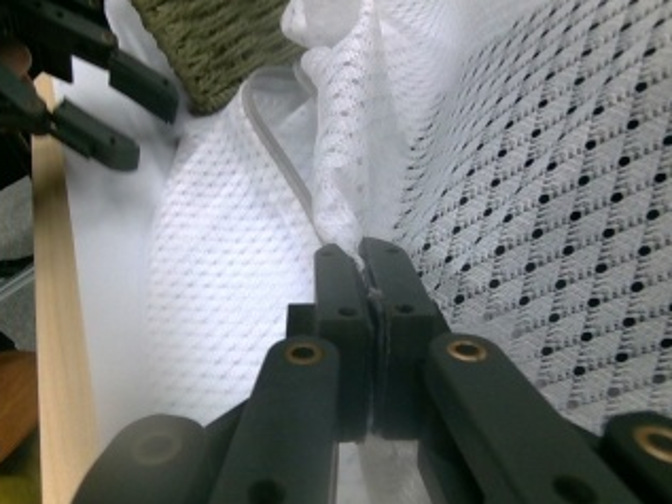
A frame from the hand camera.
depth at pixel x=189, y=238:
20.9cm
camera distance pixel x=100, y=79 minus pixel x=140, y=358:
15.1cm
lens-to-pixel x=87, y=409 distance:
20.1cm
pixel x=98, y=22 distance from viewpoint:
24.2cm
